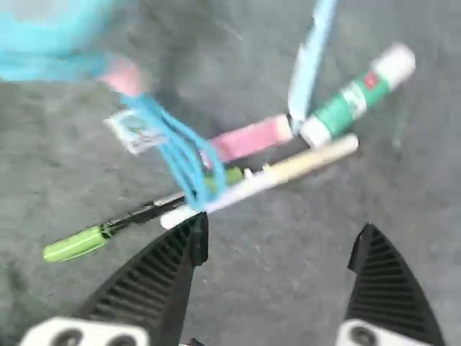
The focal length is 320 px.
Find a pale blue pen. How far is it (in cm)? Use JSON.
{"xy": [310, 65], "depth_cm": 21.5}
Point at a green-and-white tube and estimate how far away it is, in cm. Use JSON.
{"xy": [353, 94], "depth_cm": 21.2}
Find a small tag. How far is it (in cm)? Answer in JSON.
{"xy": [132, 130], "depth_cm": 21.5}
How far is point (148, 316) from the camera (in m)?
0.080
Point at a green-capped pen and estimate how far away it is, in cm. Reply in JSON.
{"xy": [109, 233], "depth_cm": 21.8}
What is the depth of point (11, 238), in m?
0.222
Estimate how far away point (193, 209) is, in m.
0.220
